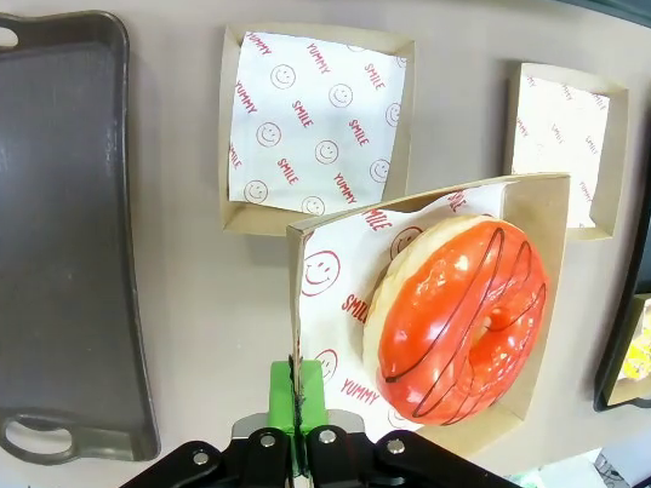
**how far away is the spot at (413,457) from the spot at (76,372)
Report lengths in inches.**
14.2 inches

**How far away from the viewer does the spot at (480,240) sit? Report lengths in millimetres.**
155 millimetres

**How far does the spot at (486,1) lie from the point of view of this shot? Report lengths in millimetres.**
301 millimetres

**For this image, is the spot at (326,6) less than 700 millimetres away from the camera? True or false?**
true

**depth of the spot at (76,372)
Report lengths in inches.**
13.6 inches

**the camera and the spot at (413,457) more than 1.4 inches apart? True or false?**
true

